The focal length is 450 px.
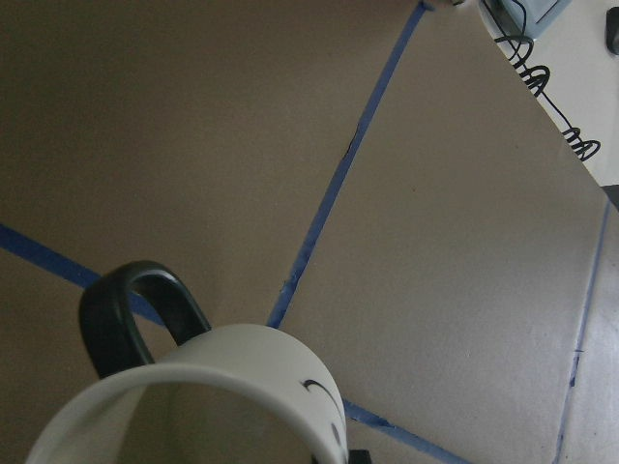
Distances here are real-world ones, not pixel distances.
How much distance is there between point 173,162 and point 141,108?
3.4 cm

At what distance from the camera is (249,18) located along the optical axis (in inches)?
11.67

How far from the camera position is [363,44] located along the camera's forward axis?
35.4 cm

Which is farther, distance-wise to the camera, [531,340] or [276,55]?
[531,340]

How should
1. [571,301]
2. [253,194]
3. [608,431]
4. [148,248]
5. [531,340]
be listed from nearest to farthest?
1. [148,248]
2. [253,194]
3. [531,340]
4. [571,301]
5. [608,431]

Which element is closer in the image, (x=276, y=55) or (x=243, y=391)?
(x=243, y=391)

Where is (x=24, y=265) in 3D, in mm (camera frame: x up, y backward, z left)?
(-15, -218, 139)

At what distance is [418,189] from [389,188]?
0.112ft

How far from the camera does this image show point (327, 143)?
0.328m

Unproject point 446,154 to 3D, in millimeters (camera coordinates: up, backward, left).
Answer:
(73, -405, -123)

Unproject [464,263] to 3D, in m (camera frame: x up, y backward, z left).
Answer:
(-0.026, -0.413, -0.142)

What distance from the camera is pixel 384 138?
1.189 feet

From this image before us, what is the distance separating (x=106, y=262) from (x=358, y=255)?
176 mm

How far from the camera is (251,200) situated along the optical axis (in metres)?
0.291

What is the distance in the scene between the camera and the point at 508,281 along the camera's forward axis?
17.76 inches

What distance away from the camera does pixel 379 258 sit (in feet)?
1.156

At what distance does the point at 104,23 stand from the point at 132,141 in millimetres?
65

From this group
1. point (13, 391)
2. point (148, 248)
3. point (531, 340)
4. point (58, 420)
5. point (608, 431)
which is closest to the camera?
point (58, 420)

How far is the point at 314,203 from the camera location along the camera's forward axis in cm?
32.0

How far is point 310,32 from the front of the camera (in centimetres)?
32.5

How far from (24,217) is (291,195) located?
0.156m

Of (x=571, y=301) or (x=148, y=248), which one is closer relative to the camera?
(x=148, y=248)

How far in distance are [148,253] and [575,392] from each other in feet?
1.657
